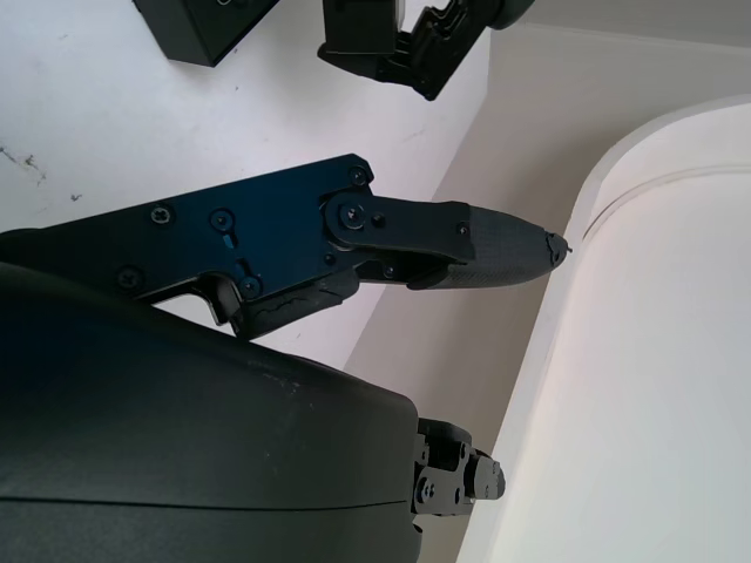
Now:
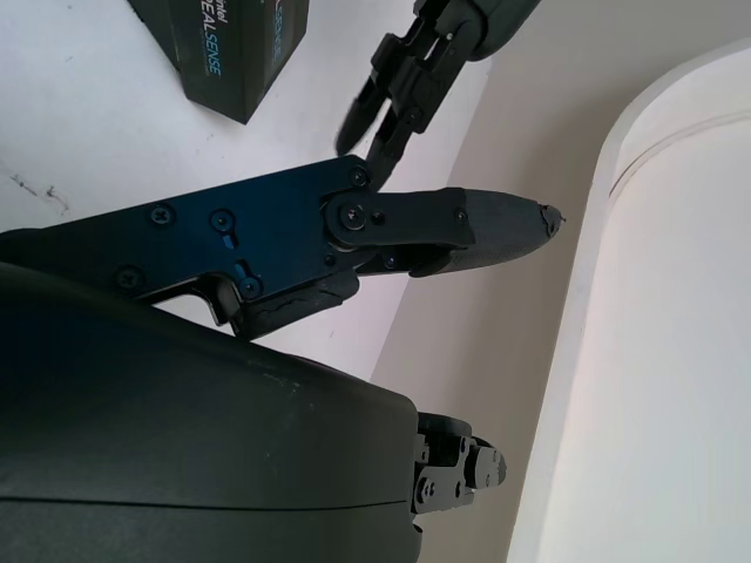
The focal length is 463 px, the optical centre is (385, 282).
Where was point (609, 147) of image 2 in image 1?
[590, 184]
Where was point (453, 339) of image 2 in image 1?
[422, 355]
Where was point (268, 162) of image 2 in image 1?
[253, 159]
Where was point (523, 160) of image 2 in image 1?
[509, 188]
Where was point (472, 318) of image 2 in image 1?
[443, 336]
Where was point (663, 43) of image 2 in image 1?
[651, 93]
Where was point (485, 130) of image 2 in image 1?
[475, 155]
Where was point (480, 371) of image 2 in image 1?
[445, 388]
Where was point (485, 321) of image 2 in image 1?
[455, 340]
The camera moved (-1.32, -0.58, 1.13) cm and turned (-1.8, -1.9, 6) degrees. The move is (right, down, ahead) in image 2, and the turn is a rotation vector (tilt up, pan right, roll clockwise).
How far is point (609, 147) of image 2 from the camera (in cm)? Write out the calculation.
In image 1: (590, 184)
Lens distortion: small
Corrected for the turn = (590, 184) rotated by (1.8, 1.9, -6) degrees = (598, 145)
Shift in x = 598 - 609 = -11 px
Pixels from centre = 598 - 385 = 213 px
Depth = (focal length * move right - pixels from centre * move ahead) / shift = (463 * (-1.32) - 213 * 1.13) / (-11) = (-611.16 - 240.69) / (-11) = -851.85 / (-11) = 77.4 cm
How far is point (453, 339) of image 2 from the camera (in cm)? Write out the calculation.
In image 1: (422, 355)
Lens distortion: small
Corrected for the turn = (422, 355) rotated by (1.8, 1.9, -6) degrees = (444, 335)
Shift in x = 444 - 453 = -9 px, too small to triangulate
Estimated depth ≈ 80.5 cm
